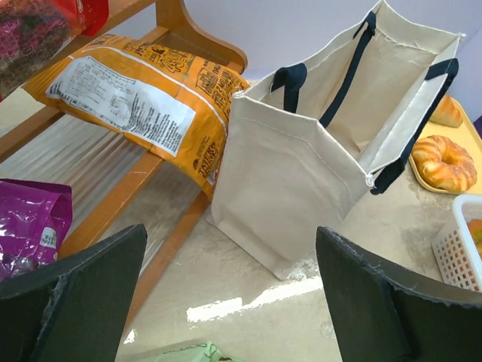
the red snack packet at (38, 28) forward separation from fingertips along the approach axis (cm) = 7.1
the purple packet at (35, 209) horizontal side vs hand = left
hand lateral shift for the orange-yellow snack packet at (160, 94) (cm; count right as positive) = -8.5
left/right shift for the red snack packet at (38, 28) (cm; count right as positive) = -9.3
the orange-yellow snack packet at (160, 94) forward separation from fingertips along the approach axis (cm) = 20.8
